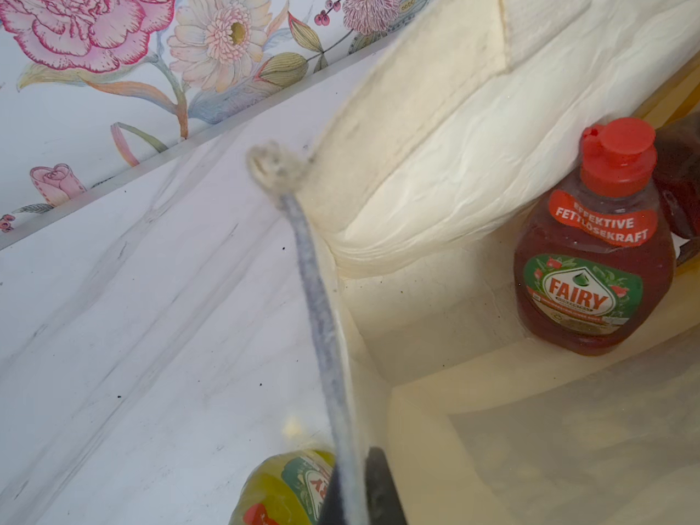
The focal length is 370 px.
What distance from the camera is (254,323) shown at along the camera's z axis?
0.373 metres

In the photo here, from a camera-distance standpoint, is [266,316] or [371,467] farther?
[266,316]

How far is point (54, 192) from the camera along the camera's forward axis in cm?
46.5

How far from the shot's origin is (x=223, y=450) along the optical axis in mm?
337

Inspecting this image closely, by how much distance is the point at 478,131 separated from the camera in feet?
0.406

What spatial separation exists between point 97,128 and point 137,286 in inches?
7.00

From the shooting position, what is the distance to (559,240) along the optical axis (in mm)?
203

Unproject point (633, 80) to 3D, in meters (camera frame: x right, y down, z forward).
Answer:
(0.124, -0.074, 0.156)

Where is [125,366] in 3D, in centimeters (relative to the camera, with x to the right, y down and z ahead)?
(-22.3, 9.7, 37.6)

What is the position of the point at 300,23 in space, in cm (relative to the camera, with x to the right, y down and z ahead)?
(-5.8, -26.7, 44.2)

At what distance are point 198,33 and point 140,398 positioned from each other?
0.355 metres

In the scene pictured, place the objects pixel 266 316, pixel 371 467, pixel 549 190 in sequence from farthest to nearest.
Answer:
pixel 266 316, pixel 549 190, pixel 371 467

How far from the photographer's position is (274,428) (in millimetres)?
337

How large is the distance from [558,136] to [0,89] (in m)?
0.478

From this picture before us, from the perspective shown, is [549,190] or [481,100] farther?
[549,190]

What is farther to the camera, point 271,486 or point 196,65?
point 196,65

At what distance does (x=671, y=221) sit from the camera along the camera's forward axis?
0.212 meters

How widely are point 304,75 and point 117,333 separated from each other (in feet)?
1.202

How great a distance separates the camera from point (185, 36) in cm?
39.7

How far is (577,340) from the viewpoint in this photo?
254 mm

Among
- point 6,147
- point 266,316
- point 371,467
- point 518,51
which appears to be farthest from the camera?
point 6,147

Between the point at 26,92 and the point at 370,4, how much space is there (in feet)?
1.262

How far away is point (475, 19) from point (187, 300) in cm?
37.2
